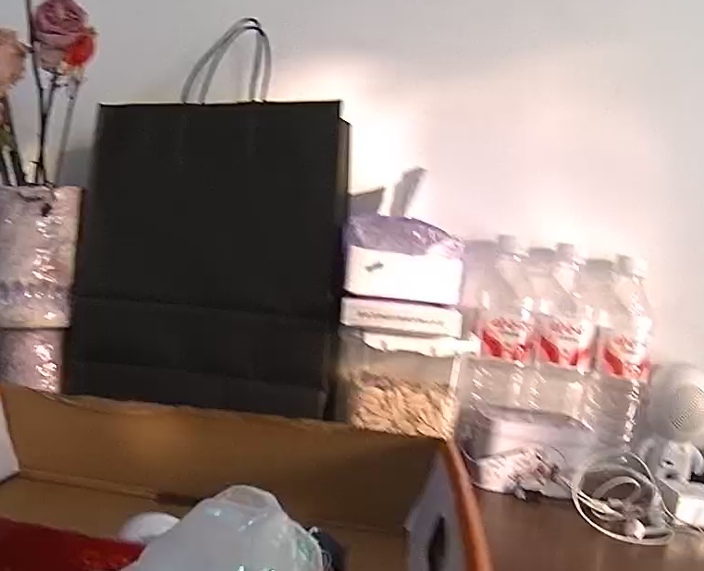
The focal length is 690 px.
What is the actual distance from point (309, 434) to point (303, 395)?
0.17 metres

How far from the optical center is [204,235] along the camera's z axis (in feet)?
2.07

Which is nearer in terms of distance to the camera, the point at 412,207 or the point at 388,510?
the point at 388,510

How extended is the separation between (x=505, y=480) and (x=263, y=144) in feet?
1.21

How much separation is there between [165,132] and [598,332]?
46.3cm

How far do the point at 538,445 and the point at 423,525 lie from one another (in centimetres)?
21.6

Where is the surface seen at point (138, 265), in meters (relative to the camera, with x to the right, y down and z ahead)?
(-0.201, -0.023, 0.638)

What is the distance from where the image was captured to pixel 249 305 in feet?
2.04

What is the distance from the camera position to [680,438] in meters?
0.64

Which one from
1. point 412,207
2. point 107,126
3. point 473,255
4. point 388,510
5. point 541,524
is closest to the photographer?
point 388,510

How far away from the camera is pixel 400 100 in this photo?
2.364ft

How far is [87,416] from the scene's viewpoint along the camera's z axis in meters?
0.45

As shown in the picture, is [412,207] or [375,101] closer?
[412,207]

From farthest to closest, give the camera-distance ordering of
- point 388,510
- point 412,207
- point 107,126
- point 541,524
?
point 107,126, point 412,207, point 541,524, point 388,510

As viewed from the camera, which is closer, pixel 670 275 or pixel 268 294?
pixel 268 294

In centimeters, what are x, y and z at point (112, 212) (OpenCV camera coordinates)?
(-22.7, -7.6, 64.1)

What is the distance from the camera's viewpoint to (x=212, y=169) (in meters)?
0.64

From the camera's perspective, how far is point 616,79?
27.51 inches

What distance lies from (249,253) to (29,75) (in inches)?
13.05

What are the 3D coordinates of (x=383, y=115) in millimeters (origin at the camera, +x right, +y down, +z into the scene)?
(38, -183, 723)

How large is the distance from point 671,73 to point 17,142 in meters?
0.72

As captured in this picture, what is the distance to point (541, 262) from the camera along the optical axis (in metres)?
0.69

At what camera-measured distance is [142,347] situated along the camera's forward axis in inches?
25.02
